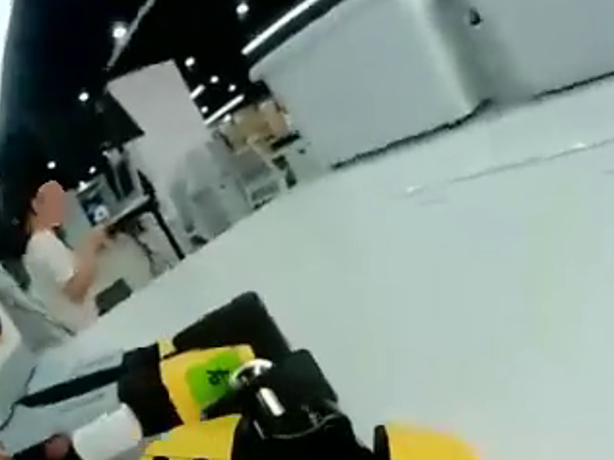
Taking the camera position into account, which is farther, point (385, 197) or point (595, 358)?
point (385, 197)

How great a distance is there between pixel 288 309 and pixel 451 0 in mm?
672

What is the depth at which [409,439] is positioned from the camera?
3.45 inches

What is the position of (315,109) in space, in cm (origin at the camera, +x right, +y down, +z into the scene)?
(1.8, -25.0, 82.4)

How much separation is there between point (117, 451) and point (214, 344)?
0.235ft

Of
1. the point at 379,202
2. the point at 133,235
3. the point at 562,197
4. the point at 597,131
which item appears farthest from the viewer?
the point at 133,235

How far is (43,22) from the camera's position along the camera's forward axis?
2751 mm

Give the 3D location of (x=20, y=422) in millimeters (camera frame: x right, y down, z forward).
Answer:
(-127, 85, 133)

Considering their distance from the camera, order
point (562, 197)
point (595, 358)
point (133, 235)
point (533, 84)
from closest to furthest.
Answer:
point (595, 358) → point (562, 197) → point (533, 84) → point (133, 235)

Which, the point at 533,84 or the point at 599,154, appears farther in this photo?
the point at 533,84

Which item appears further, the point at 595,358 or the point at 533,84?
the point at 533,84

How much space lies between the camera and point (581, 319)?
0.136 meters

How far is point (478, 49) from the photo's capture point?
67.8 centimetres

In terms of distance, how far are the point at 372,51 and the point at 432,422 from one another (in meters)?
0.666

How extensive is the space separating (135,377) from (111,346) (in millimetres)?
298

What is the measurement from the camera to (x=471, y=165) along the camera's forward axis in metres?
0.402

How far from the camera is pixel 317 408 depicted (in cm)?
10.8

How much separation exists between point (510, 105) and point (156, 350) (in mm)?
650

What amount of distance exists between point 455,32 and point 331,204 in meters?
0.415

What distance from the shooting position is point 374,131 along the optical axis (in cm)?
77.9

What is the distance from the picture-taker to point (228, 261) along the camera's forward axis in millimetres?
537

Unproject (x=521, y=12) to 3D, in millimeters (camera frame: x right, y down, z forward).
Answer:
(320, -325, 488)

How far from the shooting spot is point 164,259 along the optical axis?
2.075 m
